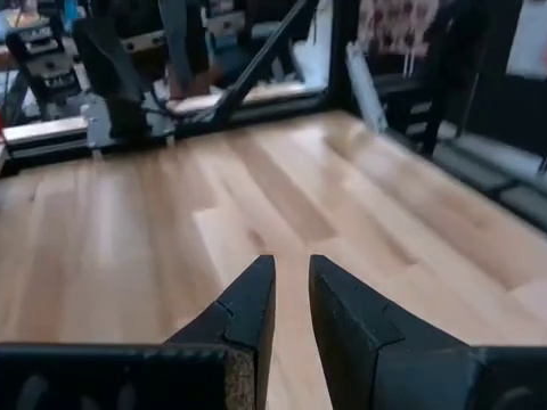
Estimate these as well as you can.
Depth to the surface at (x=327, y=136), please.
57.8cm
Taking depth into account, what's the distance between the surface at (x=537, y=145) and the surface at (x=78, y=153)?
243.4cm
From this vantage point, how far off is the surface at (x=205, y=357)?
3.5cm
